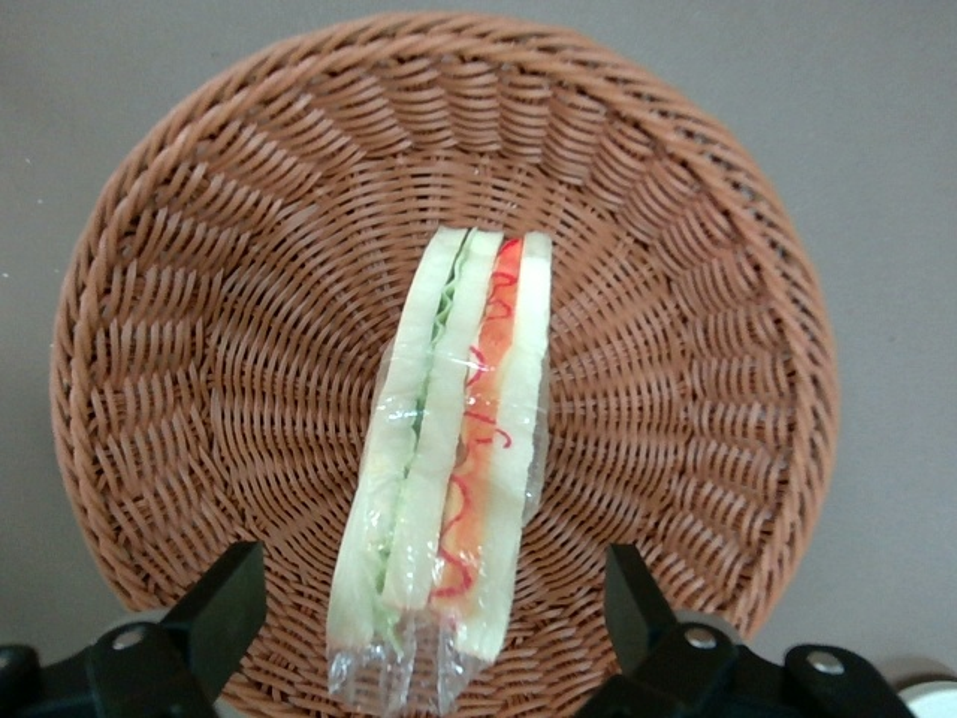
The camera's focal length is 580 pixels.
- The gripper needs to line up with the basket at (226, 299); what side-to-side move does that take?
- The lateral shift required before the jaws line up with the basket at (226, 299) is 10.0 centimeters to the left.
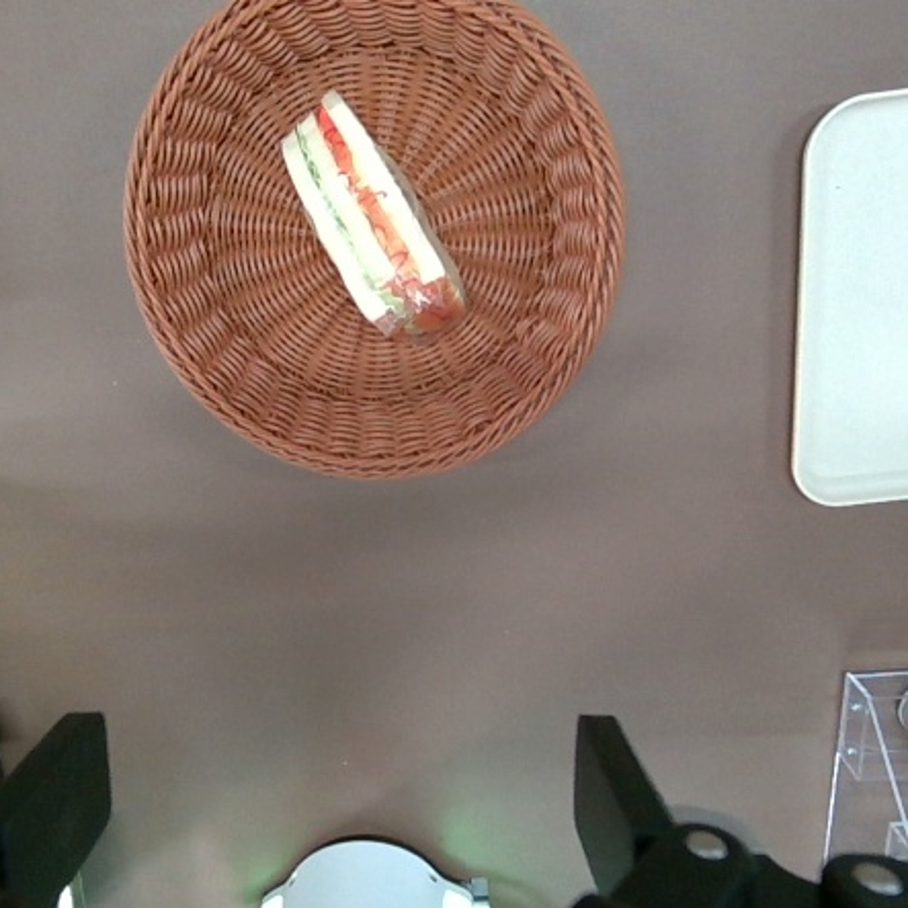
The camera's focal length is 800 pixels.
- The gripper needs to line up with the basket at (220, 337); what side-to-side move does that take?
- The lateral shift required before the jaws line up with the basket at (220, 337) is 10.8 centimeters to the left.
